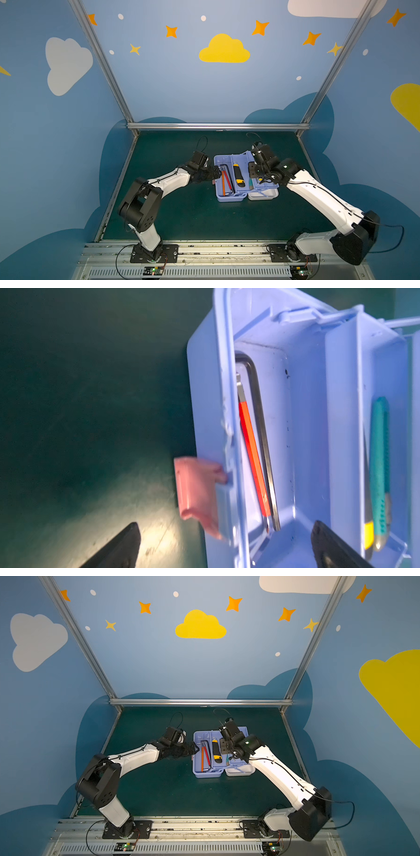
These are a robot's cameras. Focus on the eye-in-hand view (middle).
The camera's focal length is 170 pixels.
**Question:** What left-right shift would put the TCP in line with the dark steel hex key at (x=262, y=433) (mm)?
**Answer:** 43 mm right

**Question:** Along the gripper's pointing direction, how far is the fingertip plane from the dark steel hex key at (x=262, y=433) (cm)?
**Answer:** 10.7 cm

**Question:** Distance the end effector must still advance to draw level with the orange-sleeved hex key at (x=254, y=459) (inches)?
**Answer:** 3.5 in

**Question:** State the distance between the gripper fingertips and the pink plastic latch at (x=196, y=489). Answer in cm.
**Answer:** 4.6 cm

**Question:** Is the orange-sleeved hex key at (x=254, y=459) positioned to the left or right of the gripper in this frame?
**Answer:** right

